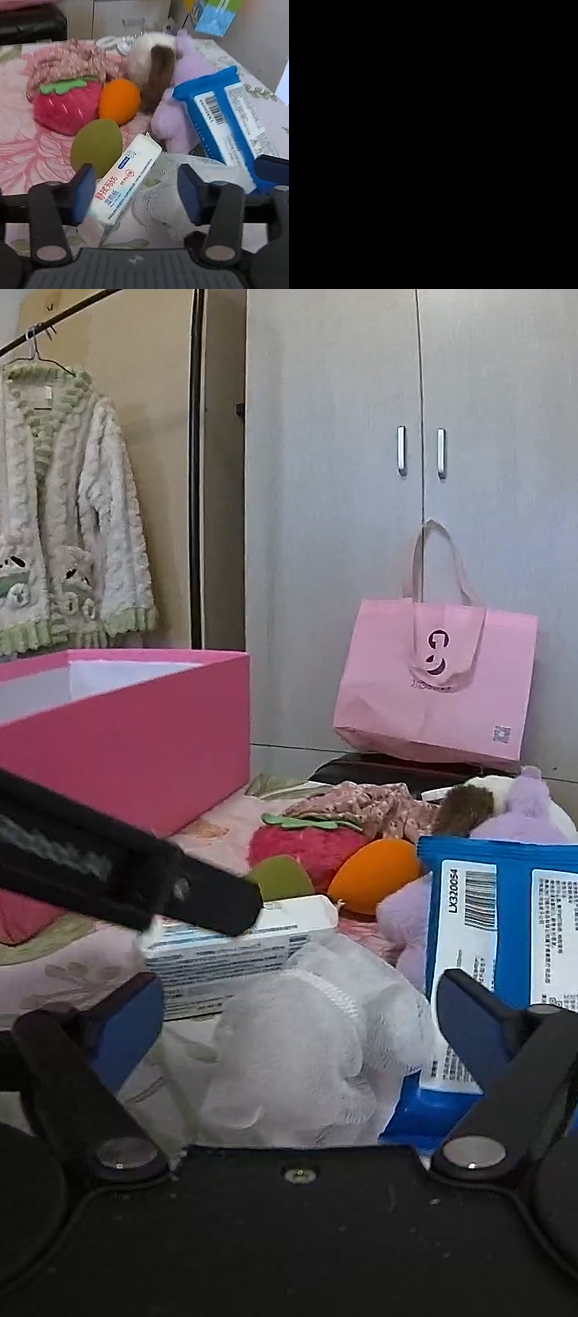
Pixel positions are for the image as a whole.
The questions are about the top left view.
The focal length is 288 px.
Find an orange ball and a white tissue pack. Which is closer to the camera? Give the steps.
Orange ball: pixel (119, 100), depth ~ 26.5 cm
White tissue pack: pixel (126, 183), depth ~ 17.7 cm
Comparison: 17.7 < 26.5
Answer: white tissue pack
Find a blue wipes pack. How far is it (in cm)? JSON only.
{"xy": [225, 115], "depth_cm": 22.9}
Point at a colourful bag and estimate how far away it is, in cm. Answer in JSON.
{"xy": [215, 6], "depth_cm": 75.0}
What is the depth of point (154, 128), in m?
0.241
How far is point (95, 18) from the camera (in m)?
1.070
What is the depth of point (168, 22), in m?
1.181
